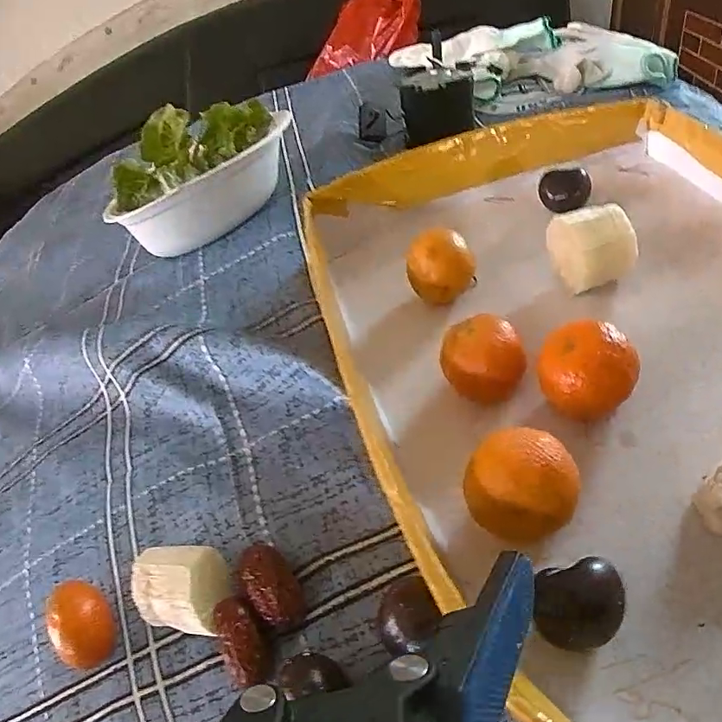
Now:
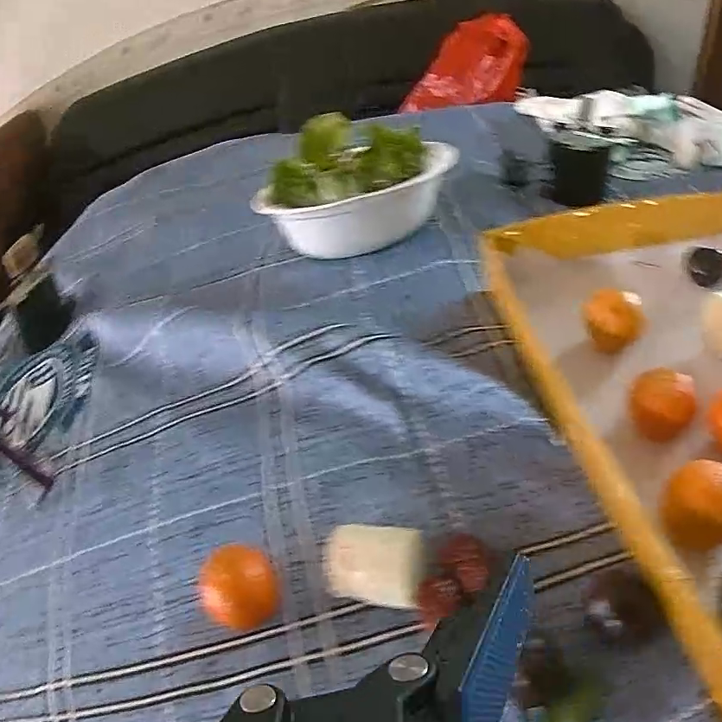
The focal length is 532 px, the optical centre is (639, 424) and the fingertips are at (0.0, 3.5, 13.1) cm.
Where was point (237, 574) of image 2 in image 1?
[71, 612]
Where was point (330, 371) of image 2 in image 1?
[158, 377]
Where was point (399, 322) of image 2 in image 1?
[235, 310]
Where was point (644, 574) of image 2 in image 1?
[427, 583]
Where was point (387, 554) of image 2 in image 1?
[183, 577]
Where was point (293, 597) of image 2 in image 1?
[128, 628]
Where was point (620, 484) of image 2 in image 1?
[396, 471]
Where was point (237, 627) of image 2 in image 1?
[82, 666]
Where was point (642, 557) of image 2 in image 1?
[421, 561]
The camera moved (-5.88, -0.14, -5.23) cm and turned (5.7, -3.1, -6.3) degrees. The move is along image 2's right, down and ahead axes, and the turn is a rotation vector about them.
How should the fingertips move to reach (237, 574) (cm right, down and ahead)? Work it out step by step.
Match in image 1: (71, 612)
Lens distortion: too large to triangulate
Depth by eye ~ 15.7 cm
Right of the camera ~ -15.6 cm
Down from the camera ~ 5.8 cm
From the fingertips = (right, down, depth) - fingertips = (-15.6, 5.8, 15.7) - (0.0, 3.5, 13.1) = (-15.6, 2.3, 2.6) cm
If I closed now, would that point be between the fingertips? no
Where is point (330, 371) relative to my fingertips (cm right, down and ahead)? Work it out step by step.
Match in image 1: (158, 377)
Lens distortion: too large to triangulate
Depth by eye ~ 24.5 cm
Right of the camera ~ -16.2 cm
Down from the camera ~ -2.8 cm
From the fingertips = (right, down, depth) - fingertips = (-16.2, -2.8, 24.5) - (0.0, 3.5, 13.1) = (-16.2, -6.3, 11.4) cm
If I closed now, would that point be between the fingertips? no
